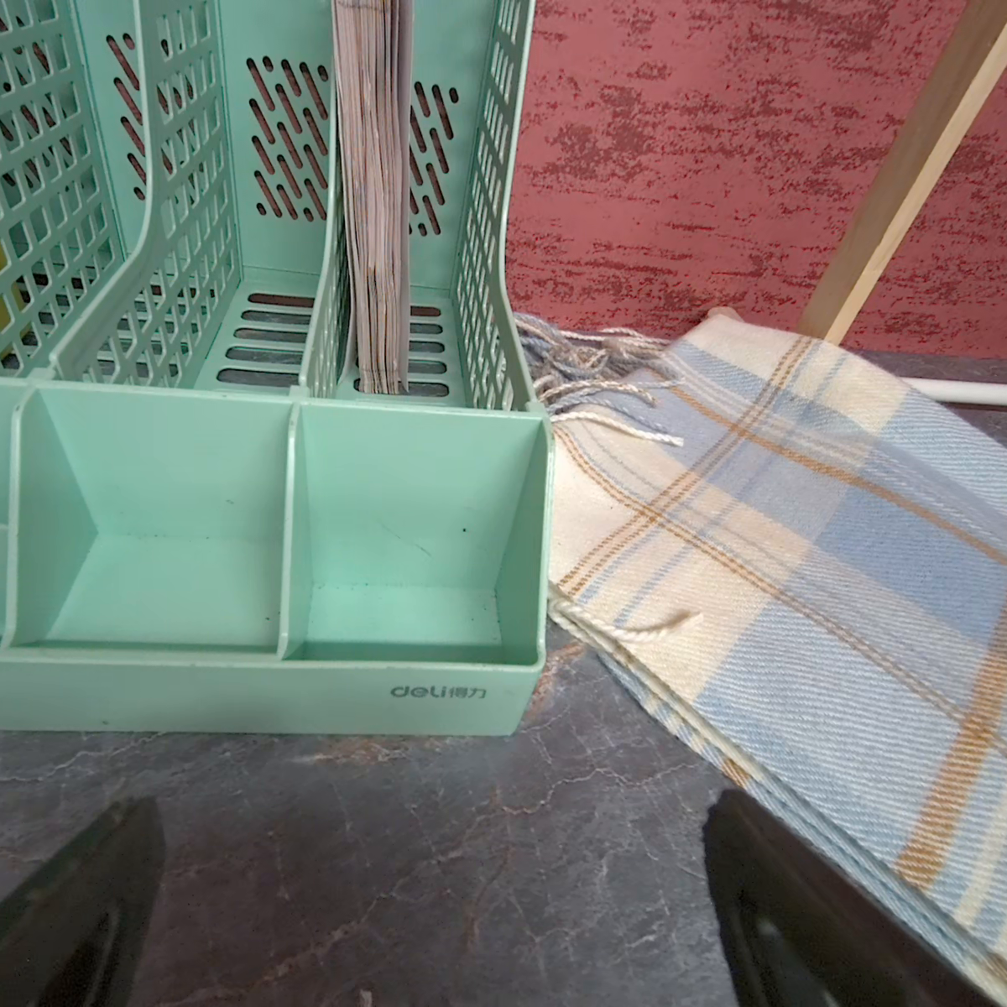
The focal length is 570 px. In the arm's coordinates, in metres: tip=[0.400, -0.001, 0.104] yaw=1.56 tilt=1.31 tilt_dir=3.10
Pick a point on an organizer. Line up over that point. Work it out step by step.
Organizer: at (101, 689)
Going straight down, the gripper lands at: (396, 958)
Gap right in the image: about -0.096 m
Gap up in the image: about 0.055 m
Image right, in the arm's axes = (cos(yaw), sin(yaw)) = (cos(1.56), sin(1.56)) = (0.011, 1.000)
Image up, in the arm's axes = (-sin(yaw), cos(yaw)) = (-1.000, 0.011)
Move = gap right * image right + gap up * image up = -0.096 * (0.011, 1.000) + 0.055 * (-1.000, 0.011) = (-0.056, -0.095) m
Target = tip + move = (0.400, -0.001) + (-0.056, -0.095) = (0.344, -0.096) m
Length of the move = sqrt((-0.056)^2 + (-0.095)^2) = 0.110 m
Lined up already (within 0.02 m)? 0.110 >= 0.02, so no
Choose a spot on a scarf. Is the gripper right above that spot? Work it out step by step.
Scarf: at (894, 567)
Going straight down, the gripper lands at: (396, 958)
Gap right in the image: about 0.229 m
Gap up in the image: about 0.140 m
Image right, in the arm's axes = (cos(yaw), sin(yaw)) = (cos(1.56), sin(1.56)) = (0.011, 1.000)
Image up, in the arm's axes = (-sin(yaw), cos(yaw)) = (-1.000, 0.011)
Move = gap right * image right + gap up * image up = 0.229 * (0.011, 1.000) + 0.140 * (-1.000, 0.011) = (-0.137, 0.231) m
Target = tip + move = (0.400, -0.001) + (-0.137, 0.231) = (0.263, 0.230) m
Length of the move = sqrt((-0.137)^2 + 0.231^2) = 0.269 m
Lined up (within 0.02 m)? 0.269 >= 0.02, so no
